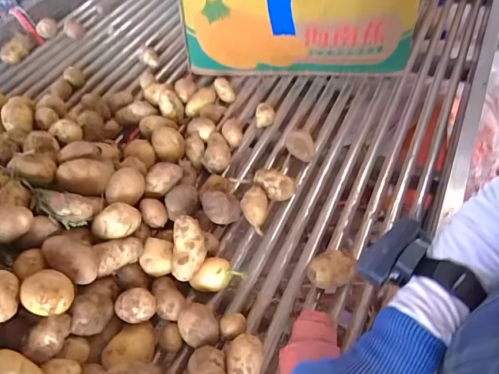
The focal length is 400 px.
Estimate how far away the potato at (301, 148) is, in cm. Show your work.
Endpoints: (302, 129), (302, 162)
Real size ≈ 5.5 cm
Size in the image = 162 - 129 = 33 px
Distance from the camera = focal length × real size / size in the image = 400 × 5.5 / 33 = 66.7 cm
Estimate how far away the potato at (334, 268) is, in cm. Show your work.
Endpoints: (307, 271), (354, 271)
Real size ≈ 6.3 cm
Size in the image = 354 - 307 = 47 px
Distance from the camera = focal length × real size / size in the image = 400 × 6.3 / 47 = 53.6 cm
